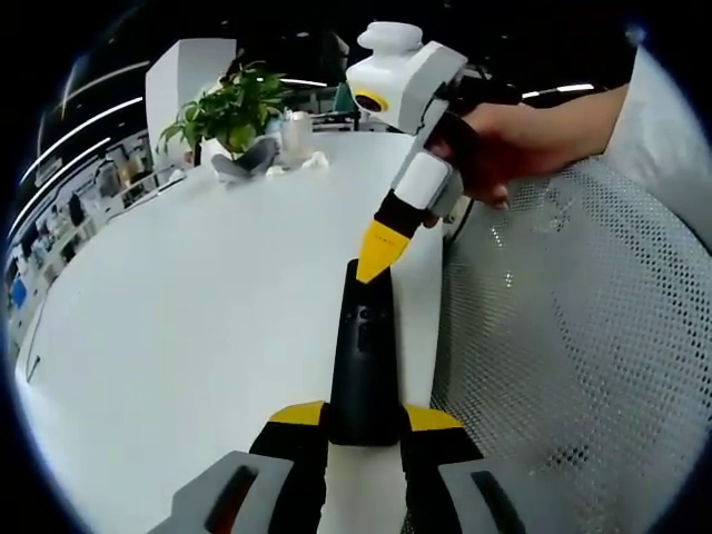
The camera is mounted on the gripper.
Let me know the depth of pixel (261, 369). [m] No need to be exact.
Around 0.14 m
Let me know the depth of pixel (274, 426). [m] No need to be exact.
Around 0.07 m
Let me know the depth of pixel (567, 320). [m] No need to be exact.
Around 0.10 m
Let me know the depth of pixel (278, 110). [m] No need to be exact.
Around 0.46 m
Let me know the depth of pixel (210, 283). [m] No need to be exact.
Around 0.20 m
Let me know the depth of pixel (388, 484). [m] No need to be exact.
Around 0.09 m
